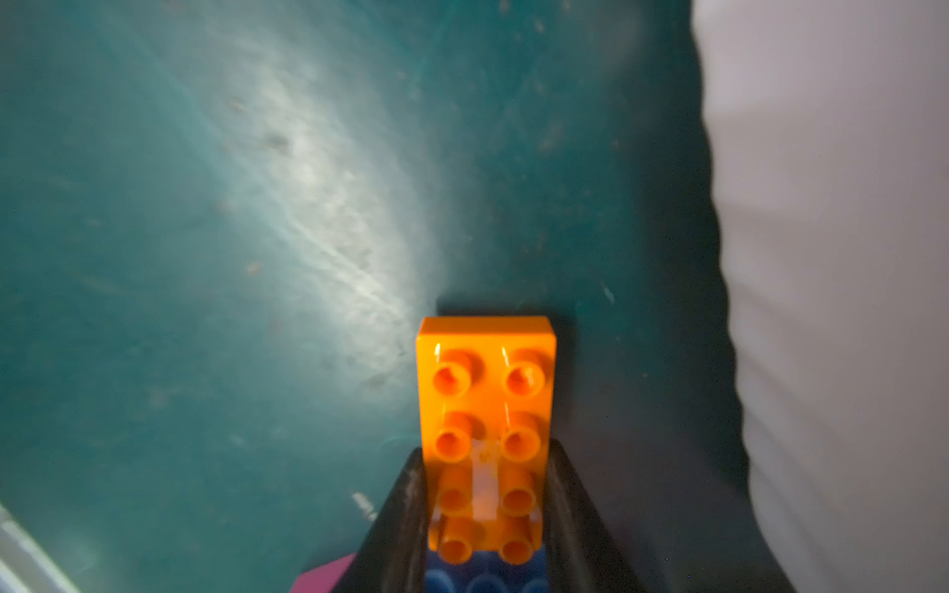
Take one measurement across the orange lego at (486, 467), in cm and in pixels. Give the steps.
True span ~ 6.0 cm
Edges: (486, 317), (486, 550)
Apparent span = 550 - 317 = 233 px
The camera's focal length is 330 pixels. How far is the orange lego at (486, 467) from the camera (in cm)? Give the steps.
Depth = focal length * true span / apparent span = 330 * 6.0 / 233 = 8.5 cm
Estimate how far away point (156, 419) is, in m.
0.102
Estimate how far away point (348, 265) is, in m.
0.086
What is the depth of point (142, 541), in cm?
11.8
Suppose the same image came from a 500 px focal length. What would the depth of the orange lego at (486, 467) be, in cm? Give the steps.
Depth = focal length * true span / apparent span = 500 * 6.0 / 233 = 12.9 cm
